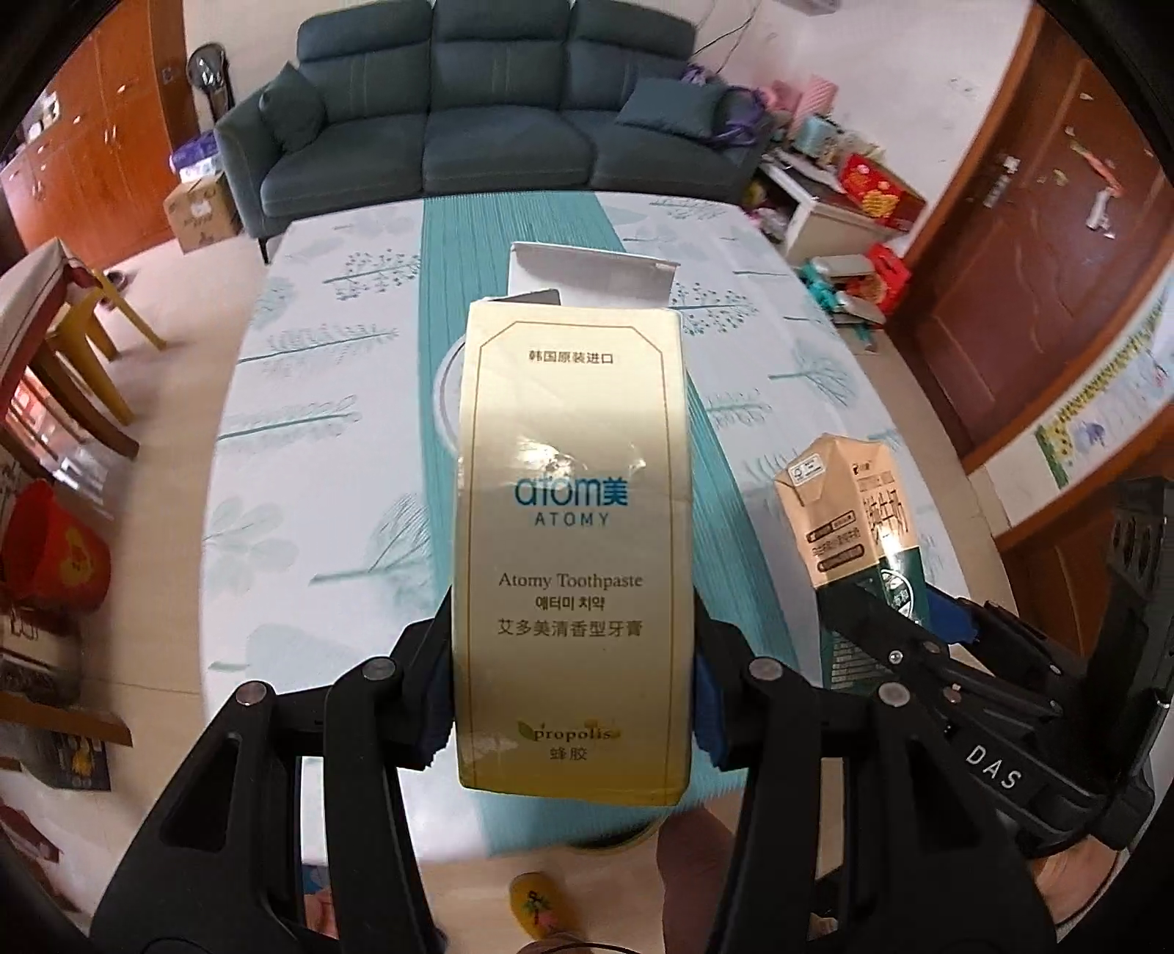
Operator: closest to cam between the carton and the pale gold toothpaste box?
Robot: Going with the pale gold toothpaste box.
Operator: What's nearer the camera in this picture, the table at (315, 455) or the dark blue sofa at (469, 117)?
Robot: The table.
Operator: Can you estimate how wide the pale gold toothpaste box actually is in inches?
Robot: I'd say 2.0 in.
